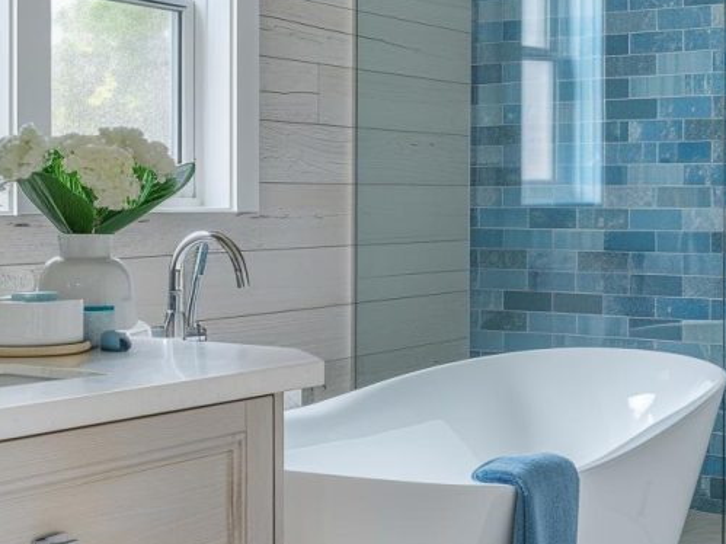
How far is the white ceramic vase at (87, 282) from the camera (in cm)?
200.2
